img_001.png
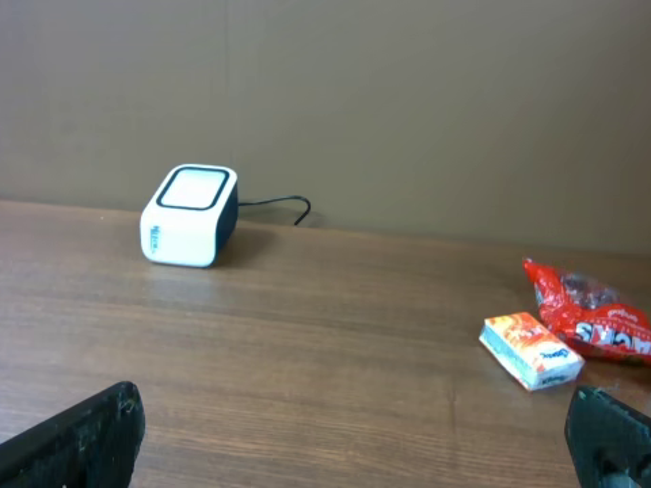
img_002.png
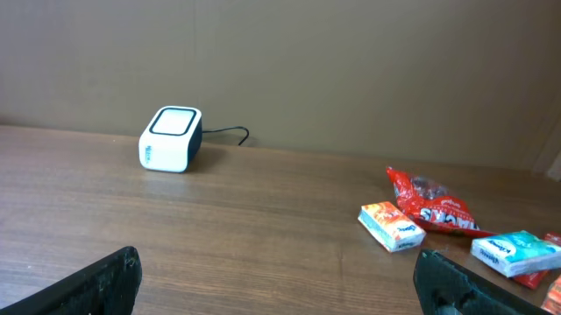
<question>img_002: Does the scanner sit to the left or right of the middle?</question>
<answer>Left</answer>
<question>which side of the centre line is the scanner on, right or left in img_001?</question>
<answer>Left</answer>
